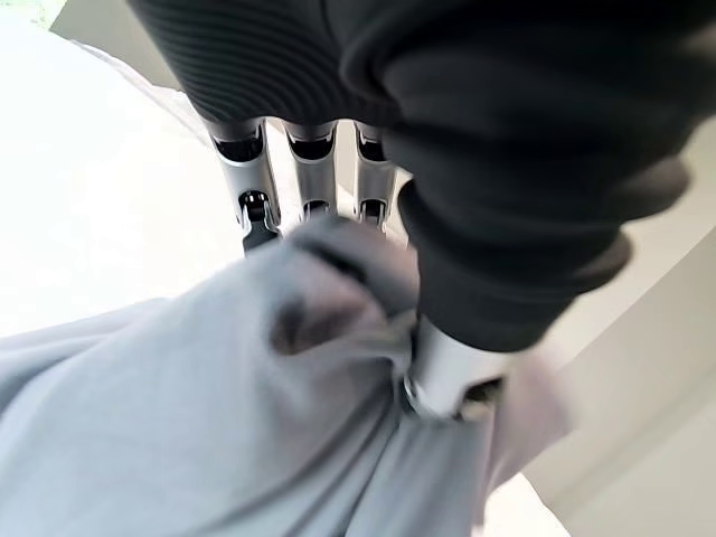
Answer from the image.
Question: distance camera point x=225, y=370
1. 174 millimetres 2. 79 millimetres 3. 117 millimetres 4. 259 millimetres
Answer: 3

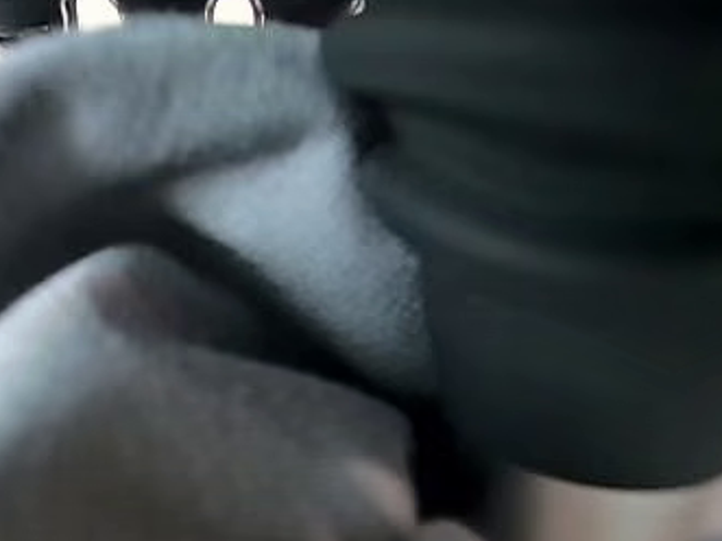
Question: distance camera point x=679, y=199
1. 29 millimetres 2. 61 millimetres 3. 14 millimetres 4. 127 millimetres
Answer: 2

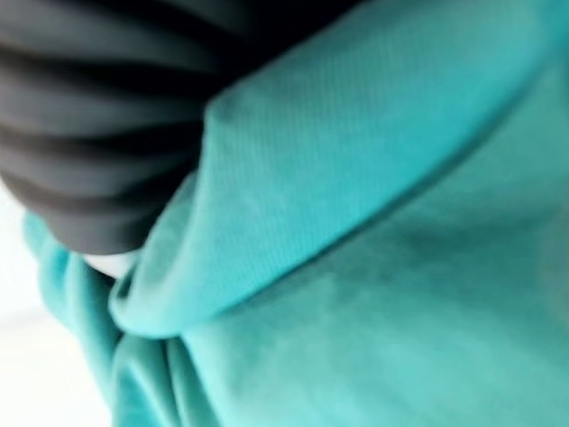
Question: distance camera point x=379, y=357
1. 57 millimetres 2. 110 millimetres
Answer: 1

